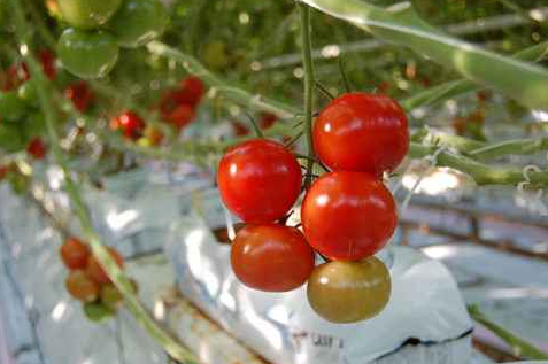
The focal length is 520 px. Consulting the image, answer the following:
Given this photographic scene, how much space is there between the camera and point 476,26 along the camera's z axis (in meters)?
1.38

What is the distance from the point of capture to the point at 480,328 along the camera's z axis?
4.46ft

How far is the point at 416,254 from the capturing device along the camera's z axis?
26.6 inches

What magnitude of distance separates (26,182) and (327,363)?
2.11 metres

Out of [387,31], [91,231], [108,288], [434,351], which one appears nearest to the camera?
[387,31]

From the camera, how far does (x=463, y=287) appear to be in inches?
111

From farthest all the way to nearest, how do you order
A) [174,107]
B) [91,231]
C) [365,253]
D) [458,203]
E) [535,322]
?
1. [458,203]
2. [535,322]
3. [174,107]
4. [91,231]
5. [365,253]

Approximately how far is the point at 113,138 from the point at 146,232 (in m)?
0.52

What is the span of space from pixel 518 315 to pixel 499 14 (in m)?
1.36

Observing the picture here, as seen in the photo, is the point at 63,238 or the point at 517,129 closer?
the point at 63,238

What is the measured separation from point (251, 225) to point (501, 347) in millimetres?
1008

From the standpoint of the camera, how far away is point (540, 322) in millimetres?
2295

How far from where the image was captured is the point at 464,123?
246cm

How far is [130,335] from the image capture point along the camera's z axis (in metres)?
1.12

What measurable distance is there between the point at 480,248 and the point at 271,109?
3.27m

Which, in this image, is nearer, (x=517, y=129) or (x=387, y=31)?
(x=387, y=31)

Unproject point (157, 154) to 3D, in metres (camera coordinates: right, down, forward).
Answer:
(-0.18, -0.04, 0.82)

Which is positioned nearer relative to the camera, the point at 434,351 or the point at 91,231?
the point at 434,351

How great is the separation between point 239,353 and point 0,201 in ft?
11.2

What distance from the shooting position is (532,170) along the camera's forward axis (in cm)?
37

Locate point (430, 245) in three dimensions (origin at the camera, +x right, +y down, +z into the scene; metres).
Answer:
(1.05, 0.43, 3.48)

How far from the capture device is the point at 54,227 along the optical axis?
1.93 meters

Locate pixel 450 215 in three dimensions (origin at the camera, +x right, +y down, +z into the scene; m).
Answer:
(1.61, 0.30, 4.68)
